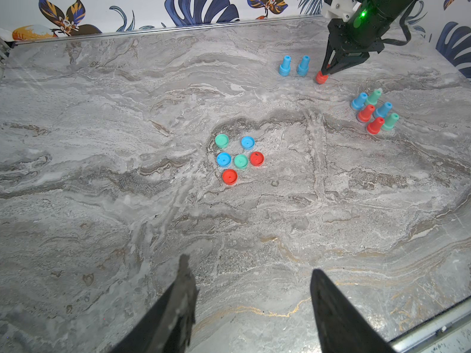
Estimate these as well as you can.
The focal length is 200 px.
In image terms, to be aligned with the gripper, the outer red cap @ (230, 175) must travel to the right.
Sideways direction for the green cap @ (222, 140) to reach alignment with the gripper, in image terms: right.
